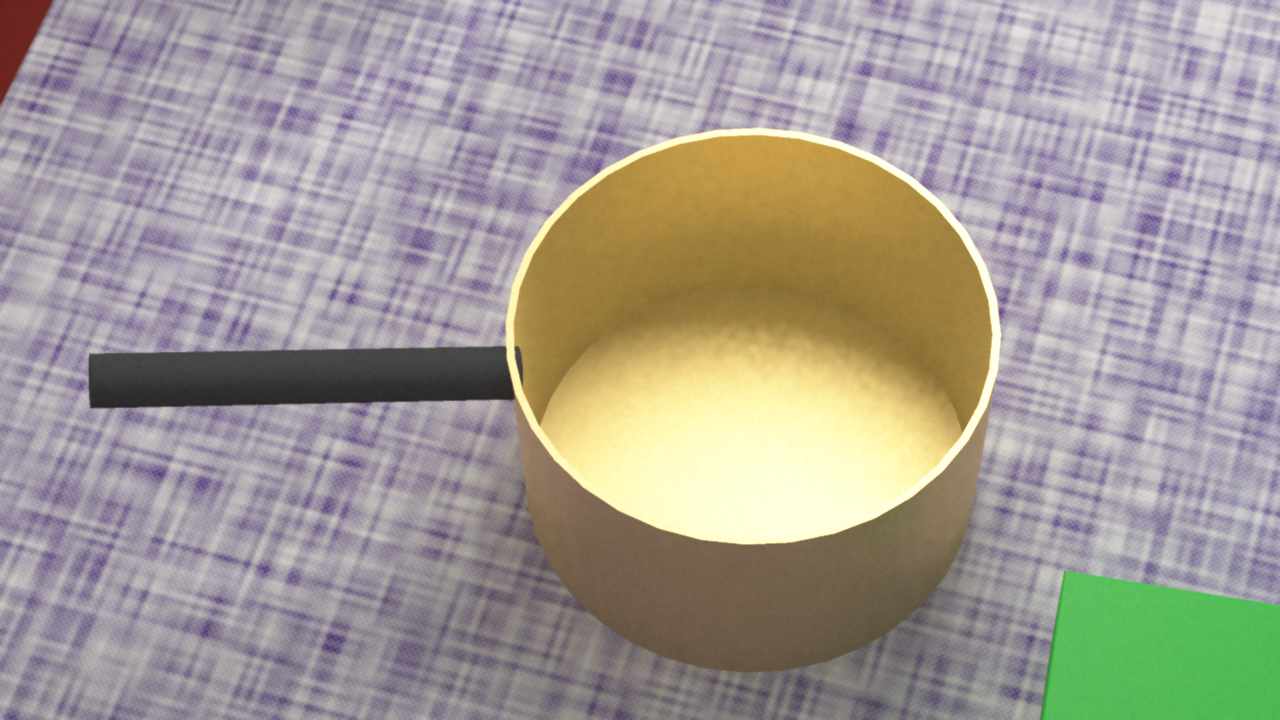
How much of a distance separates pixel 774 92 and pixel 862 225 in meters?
0.14

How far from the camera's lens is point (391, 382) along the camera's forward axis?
1.37 meters

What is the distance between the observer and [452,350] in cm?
138.4

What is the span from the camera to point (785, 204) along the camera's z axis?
1.48m

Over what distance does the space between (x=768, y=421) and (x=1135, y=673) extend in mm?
220

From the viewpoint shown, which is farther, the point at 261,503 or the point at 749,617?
the point at 261,503

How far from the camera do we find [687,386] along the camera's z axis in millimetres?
1506

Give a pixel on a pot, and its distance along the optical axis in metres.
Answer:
[708,394], 1.504 metres

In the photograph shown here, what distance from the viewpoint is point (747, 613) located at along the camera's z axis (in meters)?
1.39

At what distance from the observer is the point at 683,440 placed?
149.2cm

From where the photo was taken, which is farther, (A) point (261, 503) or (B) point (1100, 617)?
(A) point (261, 503)

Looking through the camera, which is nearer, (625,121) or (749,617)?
(749,617)

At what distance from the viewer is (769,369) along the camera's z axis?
151.0 cm

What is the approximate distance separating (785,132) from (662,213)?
2.74 inches

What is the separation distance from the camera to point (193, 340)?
1.53 m

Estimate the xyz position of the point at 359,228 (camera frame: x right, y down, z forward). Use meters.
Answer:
(-0.127, -0.060, 1.560)

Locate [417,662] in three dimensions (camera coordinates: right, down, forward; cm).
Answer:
(-9.3, 12.7, 144.1)

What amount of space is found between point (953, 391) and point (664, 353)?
129 millimetres
